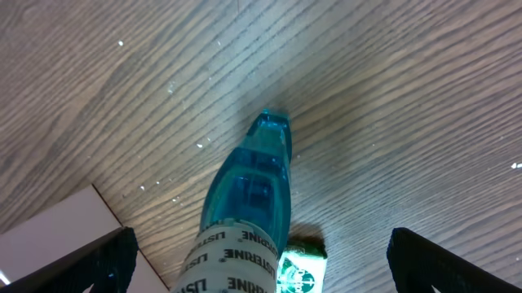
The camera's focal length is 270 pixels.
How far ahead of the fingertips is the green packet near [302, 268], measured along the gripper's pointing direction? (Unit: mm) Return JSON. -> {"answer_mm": 95}
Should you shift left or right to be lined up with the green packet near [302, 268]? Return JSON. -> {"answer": "right"}
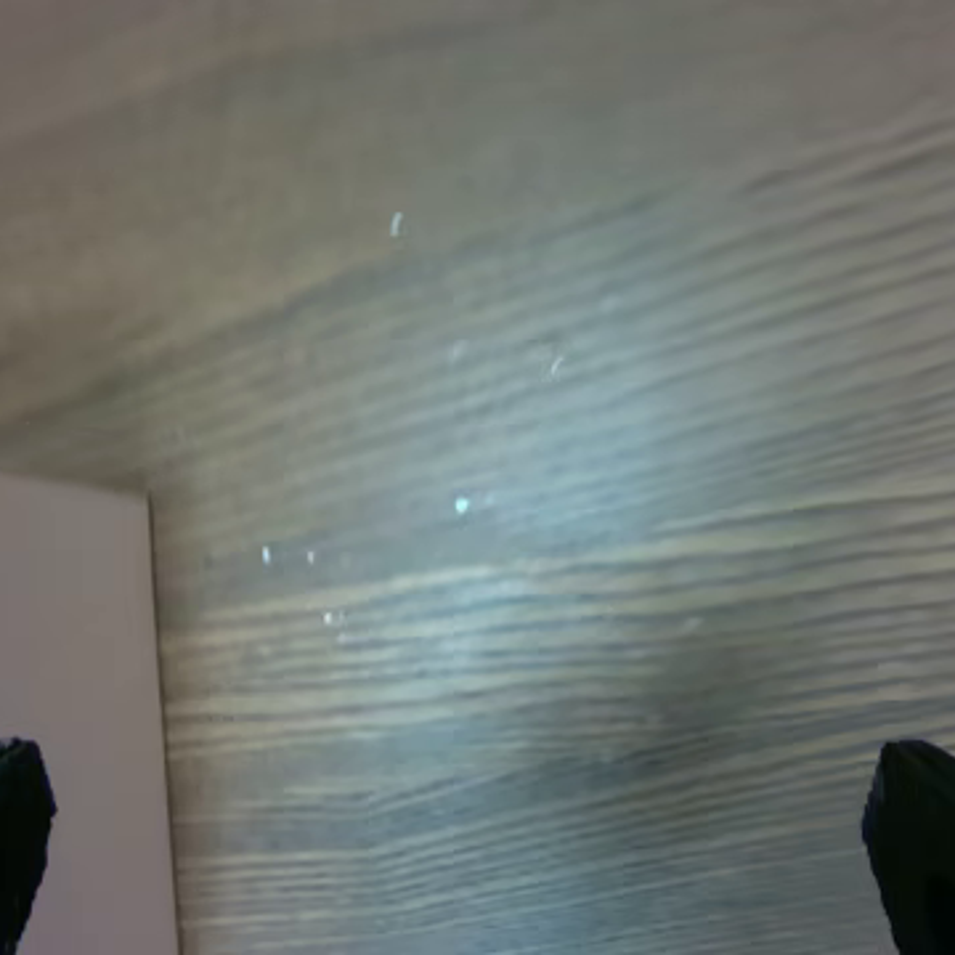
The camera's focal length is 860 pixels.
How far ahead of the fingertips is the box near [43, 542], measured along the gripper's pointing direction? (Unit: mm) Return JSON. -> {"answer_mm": 156}
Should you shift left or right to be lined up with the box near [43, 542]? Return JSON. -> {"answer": "left"}
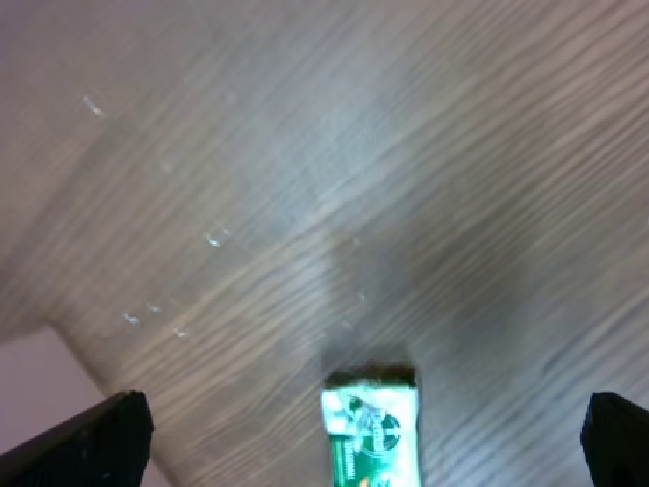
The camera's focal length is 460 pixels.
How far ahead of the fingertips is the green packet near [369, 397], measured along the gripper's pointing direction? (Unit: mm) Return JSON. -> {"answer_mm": 131}
